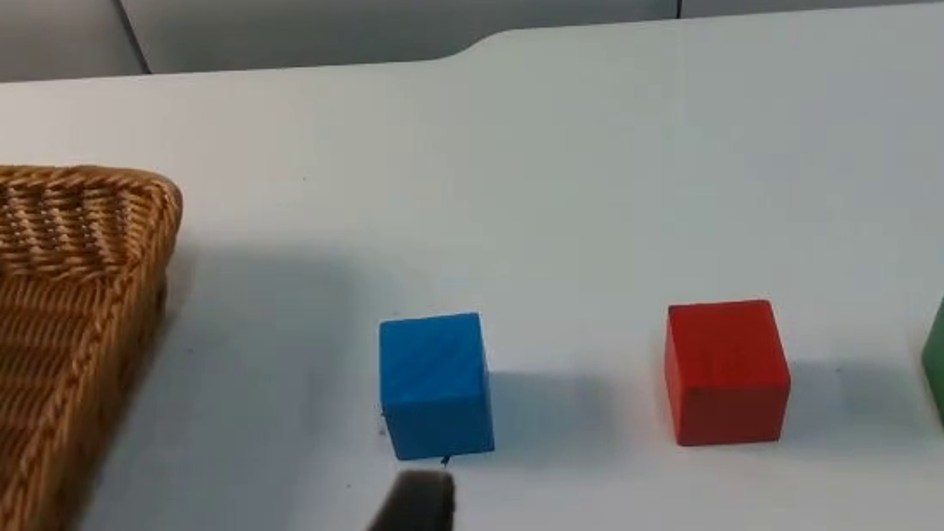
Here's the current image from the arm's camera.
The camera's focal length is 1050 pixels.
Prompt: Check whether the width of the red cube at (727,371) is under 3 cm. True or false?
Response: False

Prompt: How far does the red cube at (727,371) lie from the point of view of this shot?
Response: 17.9 in

